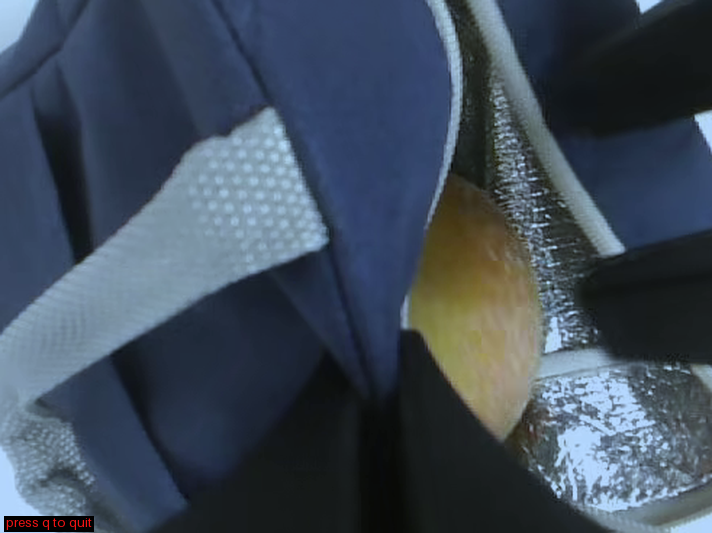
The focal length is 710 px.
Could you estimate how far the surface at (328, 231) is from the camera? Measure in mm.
The camera is 93 mm from the surface at (328, 231).
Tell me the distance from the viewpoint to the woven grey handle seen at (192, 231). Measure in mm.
About 94 mm from the camera.
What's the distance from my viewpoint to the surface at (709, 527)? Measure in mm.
Around 356 mm.
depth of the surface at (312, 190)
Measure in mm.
The depth is 91 mm.
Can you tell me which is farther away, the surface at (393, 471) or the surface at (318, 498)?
The surface at (393, 471) lies farther out.
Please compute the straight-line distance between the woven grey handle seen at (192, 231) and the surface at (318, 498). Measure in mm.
Roughly 40 mm.
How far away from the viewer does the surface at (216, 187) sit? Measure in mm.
It's roughly 91 mm from the lens.
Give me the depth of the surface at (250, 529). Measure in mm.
65 mm from the camera.
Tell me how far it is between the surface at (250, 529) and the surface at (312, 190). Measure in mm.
I get 42 mm.
